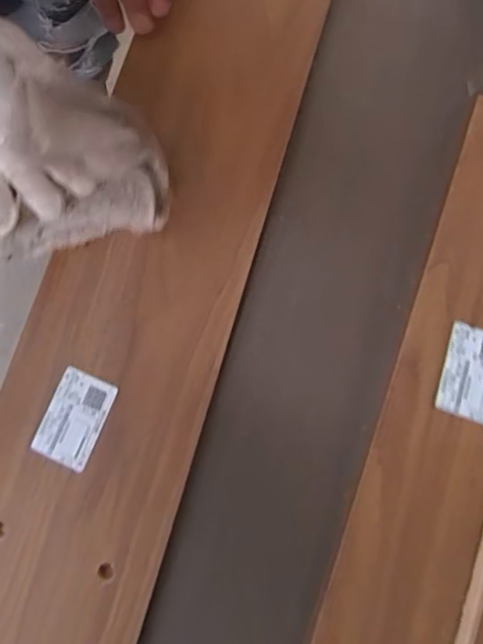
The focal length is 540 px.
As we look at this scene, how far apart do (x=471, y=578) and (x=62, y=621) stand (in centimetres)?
26.5

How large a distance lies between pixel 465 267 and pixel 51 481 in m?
0.326

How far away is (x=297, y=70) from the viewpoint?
400 mm

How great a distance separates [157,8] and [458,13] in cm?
25.0

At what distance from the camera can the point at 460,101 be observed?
1.388ft

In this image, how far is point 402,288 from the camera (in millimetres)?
410

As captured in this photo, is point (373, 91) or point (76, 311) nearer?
point (76, 311)

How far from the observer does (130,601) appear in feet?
1.242

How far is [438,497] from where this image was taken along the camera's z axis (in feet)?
1.282

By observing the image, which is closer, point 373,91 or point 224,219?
point 224,219

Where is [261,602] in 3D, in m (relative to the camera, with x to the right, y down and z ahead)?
(0.010, 0.181, 0.394)

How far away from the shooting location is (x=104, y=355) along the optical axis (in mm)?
384

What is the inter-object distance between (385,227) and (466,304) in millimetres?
77

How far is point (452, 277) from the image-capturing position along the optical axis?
15.81 inches

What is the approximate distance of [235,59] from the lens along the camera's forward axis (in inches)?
15.72

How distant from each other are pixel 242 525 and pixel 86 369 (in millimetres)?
151

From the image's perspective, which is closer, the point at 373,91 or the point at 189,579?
the point at 189,579

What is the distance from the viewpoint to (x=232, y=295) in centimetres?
39.1

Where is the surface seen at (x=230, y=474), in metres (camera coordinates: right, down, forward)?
(-0.010, 0.103, 0.400)

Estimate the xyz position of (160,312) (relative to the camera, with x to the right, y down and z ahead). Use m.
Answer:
(-0.059, -0.009, 0.386)

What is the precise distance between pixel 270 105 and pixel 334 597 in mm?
342
